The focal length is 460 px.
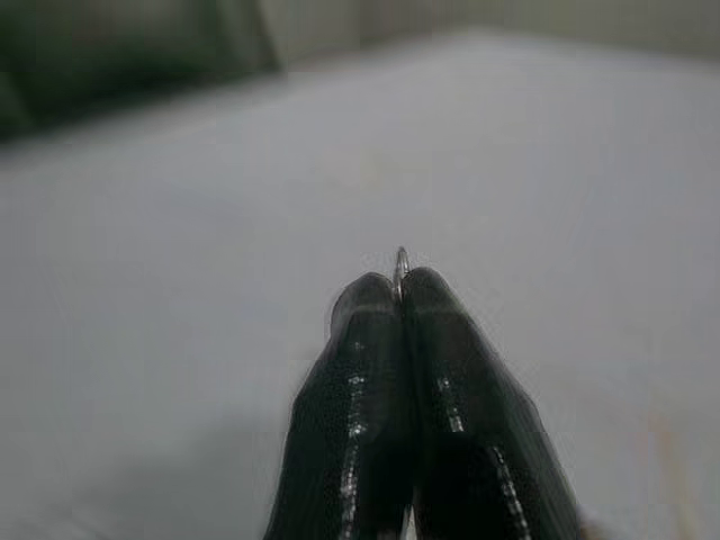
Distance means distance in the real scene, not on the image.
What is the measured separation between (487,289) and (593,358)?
0.056 metres

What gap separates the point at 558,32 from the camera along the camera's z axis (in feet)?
2.864

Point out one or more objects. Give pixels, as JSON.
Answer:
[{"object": "thin metal ring", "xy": [399, 262]}]

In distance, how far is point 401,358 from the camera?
0.227 feet

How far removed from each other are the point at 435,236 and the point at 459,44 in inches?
27.78

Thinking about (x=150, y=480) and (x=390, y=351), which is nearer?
(x=390, y=351)

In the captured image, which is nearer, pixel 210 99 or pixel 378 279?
pixel 378 279

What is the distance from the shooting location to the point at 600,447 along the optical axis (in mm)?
143

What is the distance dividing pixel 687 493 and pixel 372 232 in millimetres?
188

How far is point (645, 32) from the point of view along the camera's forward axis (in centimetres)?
84.3

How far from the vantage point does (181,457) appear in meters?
0.162

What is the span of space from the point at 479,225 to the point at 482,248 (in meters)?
0.023

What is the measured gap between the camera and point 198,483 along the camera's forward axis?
153 mm

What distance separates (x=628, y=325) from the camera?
0.182 metres

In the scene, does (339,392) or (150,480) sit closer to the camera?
(339,392)

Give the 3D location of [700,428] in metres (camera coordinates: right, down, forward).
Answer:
(0.107, 0.052, 0.143)

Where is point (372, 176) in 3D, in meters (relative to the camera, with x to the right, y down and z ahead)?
(0.010, -0.066, 0.344)

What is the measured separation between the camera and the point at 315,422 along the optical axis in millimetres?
61
